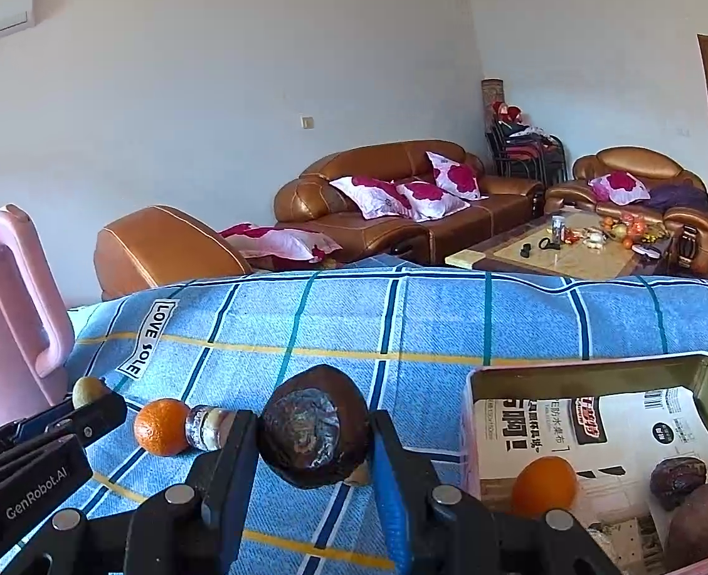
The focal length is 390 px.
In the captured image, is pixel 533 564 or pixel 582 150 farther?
pixel 582 150

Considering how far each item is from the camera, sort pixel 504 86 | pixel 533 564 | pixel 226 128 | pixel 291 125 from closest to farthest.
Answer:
pixel 533 564
pixel 226 128
pixel 291 125
pixel 504 86

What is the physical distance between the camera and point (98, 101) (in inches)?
65.62

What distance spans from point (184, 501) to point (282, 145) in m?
2.711

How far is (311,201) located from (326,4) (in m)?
1.752

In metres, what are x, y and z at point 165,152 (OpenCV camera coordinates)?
(-1.102, -0.837, 2.017)

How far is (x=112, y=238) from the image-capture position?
112.3 centimetres

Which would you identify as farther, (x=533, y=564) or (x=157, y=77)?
(x=157, y=77)

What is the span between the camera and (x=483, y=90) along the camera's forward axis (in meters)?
3.927

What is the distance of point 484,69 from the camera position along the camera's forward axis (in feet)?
12.654

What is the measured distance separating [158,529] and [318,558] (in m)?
0.138

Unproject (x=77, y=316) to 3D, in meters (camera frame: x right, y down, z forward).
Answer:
(-0.396, 0.035, 0.451)

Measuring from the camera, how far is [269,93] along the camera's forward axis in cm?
238.1

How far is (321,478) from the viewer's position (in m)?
0.099

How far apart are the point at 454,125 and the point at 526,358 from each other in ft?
12.805

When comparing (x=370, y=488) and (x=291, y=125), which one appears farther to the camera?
(x=291, y=125)

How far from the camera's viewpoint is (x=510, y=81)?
3.681 metres

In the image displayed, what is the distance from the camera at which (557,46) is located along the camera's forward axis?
3.100m

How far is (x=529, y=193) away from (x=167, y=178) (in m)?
2.755

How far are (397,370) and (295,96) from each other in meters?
2.681

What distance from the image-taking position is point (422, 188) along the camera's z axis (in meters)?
2.552

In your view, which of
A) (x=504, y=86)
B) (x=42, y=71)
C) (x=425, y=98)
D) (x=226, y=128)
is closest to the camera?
(x=42, y=71)

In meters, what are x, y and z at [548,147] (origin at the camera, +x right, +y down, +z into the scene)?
(1.964, -1.414, 3.329)
